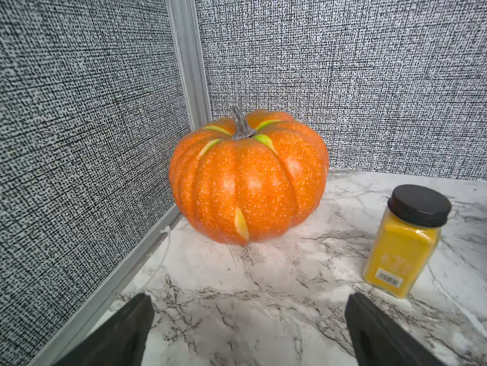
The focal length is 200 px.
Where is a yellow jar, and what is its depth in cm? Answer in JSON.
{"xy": [418, 209], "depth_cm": 17.1}
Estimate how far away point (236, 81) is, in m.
0.457
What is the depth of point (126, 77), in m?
0.297
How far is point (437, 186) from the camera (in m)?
0.360
